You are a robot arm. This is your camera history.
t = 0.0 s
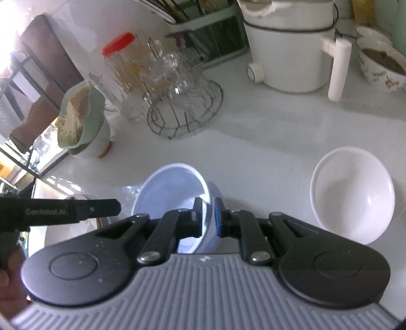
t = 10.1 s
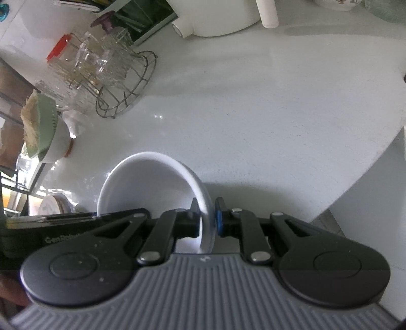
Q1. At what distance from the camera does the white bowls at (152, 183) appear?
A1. 0.17m.

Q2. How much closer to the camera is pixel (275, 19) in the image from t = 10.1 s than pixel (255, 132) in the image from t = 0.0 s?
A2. 0.10m.

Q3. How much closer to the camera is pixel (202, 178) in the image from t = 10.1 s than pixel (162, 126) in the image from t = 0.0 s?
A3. 0.17m.

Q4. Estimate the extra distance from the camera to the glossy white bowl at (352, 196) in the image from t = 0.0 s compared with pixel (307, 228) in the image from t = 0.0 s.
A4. 0.12m.

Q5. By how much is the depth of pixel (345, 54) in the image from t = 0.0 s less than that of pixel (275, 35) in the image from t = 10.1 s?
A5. 0.05m.

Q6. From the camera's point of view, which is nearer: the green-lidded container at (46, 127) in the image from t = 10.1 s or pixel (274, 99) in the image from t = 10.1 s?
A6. Pixel (274, 99) in the image from t = 10.1 s.

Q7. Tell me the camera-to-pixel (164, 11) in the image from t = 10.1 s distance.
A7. 0.34m.

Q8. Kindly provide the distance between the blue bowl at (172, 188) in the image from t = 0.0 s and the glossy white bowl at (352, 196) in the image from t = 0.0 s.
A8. 0.23m.

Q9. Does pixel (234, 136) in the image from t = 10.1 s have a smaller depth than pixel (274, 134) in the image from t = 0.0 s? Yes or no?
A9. Yes.

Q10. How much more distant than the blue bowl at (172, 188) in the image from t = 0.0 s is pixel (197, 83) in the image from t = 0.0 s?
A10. 0.09m.

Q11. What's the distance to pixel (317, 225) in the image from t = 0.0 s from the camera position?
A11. 0.19m.

